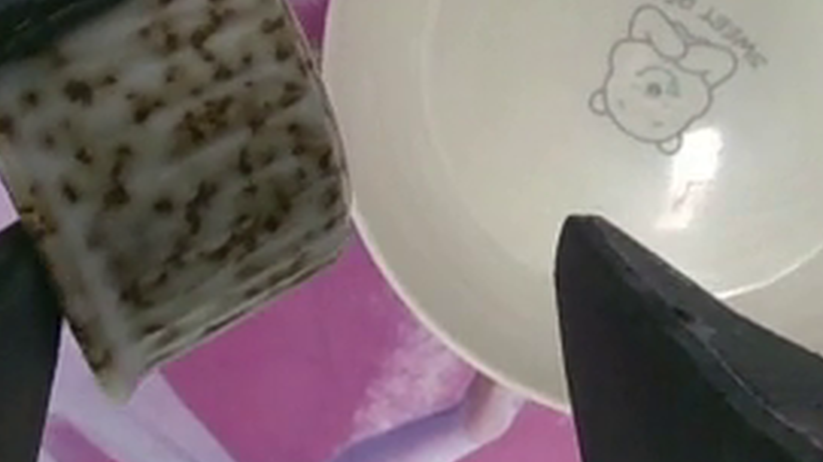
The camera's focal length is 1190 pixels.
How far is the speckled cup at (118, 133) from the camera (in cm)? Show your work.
Physical size ~ 3.8 cm
Opposite edges: (11, 187), (305, 40)
Apparent size = sqrt((305 - 11)**2 + (187 - 40)**2) = 329 px
Distance = focal length * physical size / apparent size = 1190 * 3.8 / 329 = 13.7 cm
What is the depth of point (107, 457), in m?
0.37
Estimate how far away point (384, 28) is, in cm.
34.3
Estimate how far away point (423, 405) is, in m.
0.36
